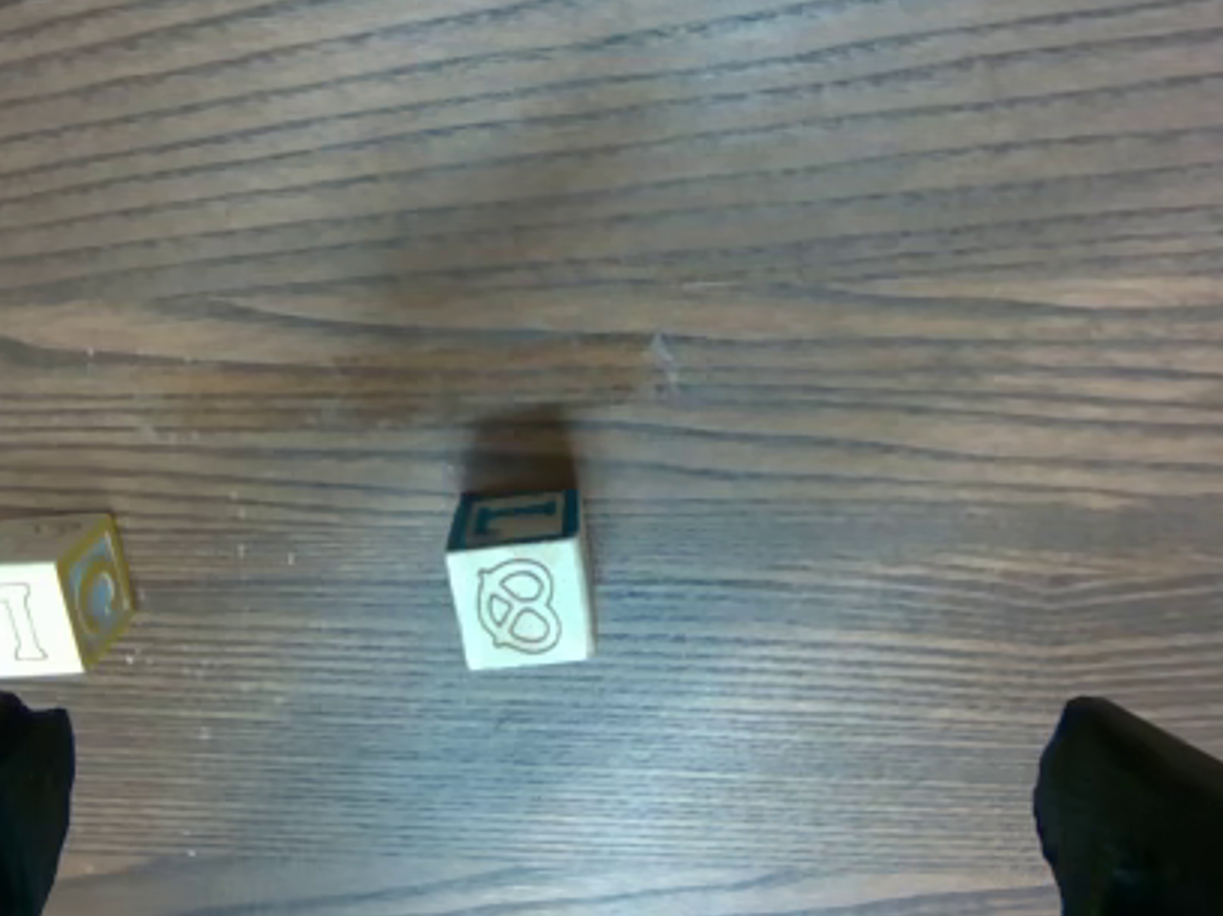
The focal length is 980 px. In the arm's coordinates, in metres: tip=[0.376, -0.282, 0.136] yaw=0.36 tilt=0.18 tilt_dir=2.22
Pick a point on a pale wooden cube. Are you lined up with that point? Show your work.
Pale wooden cube: at (518, 539)
Going straight down, the gripper lands at: (543, 382)
Offset right in the picture ≈ -0.004 m
Offset up in the picture ≈ -0.028 m
Picture right, in the arm's axes = (cos(yaw), sin(yaw)) = (cos(0.36), sin(0.36)) = (0.936, 0.352)
Picture up, in the arm's axes = (-sin(yaw), cos(yaw)) = (-0.352, 0.936)
Move = offset right × picture right + offset up × picture up = -0.004 × (0.936, 0.352) + (-0.028) × (-0.352, 0.936) = (0.006, -0.028) m
Goal = tip + move = (0.376, -0.282) + (0.006, -0.028) = (0.382, -0.310) m
Length of the move = √(0.006² + (-0.028)²) = 0.029 m
Lined up (within 0.02 m)? 0.029 ≥ 0.02, so no
